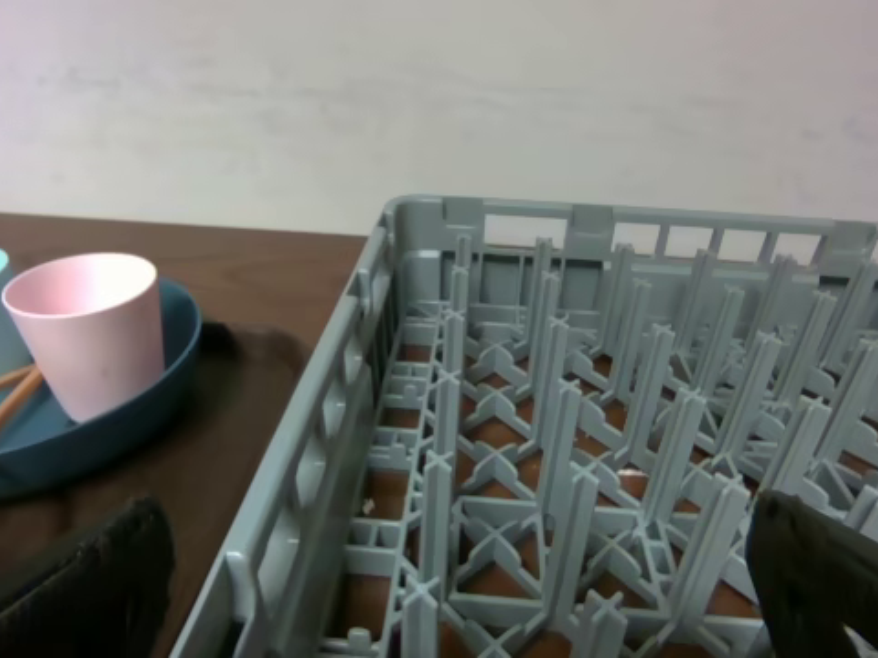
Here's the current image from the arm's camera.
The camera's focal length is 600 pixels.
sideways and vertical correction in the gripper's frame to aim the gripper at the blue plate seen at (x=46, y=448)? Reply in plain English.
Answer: It's 0.191 m left and 0.098 m down.
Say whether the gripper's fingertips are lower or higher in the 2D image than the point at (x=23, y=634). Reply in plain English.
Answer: In the 2D image, the gripper's fingertips appear higher than the point at (x=23, y=634).
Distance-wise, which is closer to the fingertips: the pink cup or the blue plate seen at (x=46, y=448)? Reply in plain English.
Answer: Should be the blue plate.
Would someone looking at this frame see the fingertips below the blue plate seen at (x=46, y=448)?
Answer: Yes.
